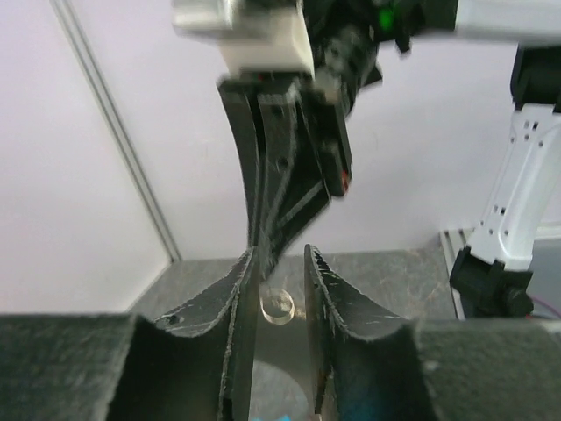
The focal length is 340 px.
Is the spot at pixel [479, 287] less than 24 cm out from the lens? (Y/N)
N.
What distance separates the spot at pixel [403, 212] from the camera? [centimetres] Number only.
77.9
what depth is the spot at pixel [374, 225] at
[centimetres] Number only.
81.2
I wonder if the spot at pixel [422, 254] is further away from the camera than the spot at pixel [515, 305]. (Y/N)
Y.
